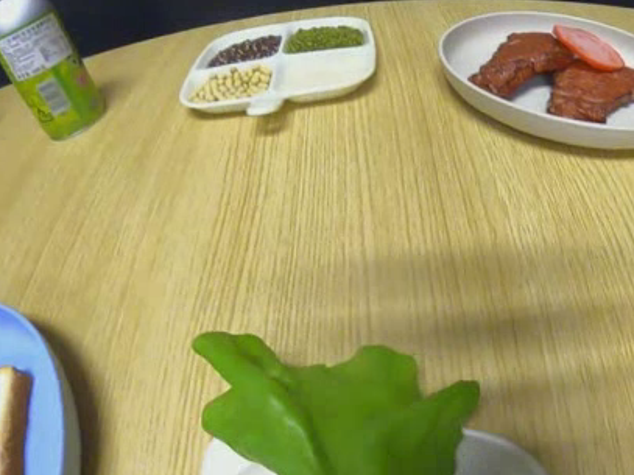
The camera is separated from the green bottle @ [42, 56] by 374 millimetres.
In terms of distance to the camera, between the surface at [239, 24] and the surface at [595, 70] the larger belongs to the surface at [239, 24].
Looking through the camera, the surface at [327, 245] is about 281 millimetres away.
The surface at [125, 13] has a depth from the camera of 634 millimetres.
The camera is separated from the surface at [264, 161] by 348 millimetres.
